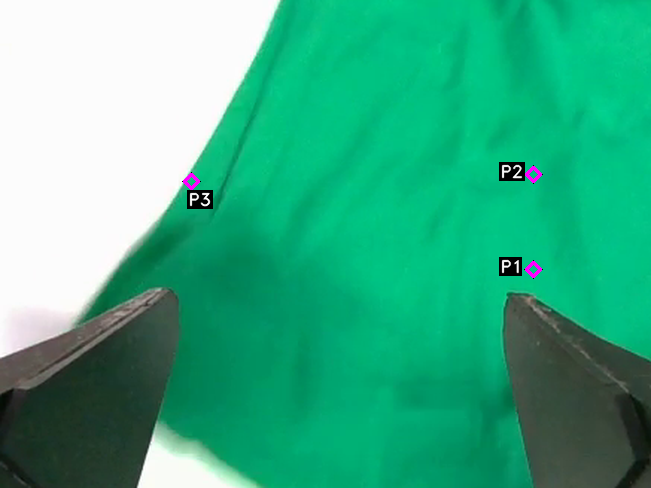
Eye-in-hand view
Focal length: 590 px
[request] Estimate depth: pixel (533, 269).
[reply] 310 millimeters
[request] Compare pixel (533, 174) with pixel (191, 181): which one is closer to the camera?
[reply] pixel (191, 181)
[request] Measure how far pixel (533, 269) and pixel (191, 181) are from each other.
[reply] 183 millimeters
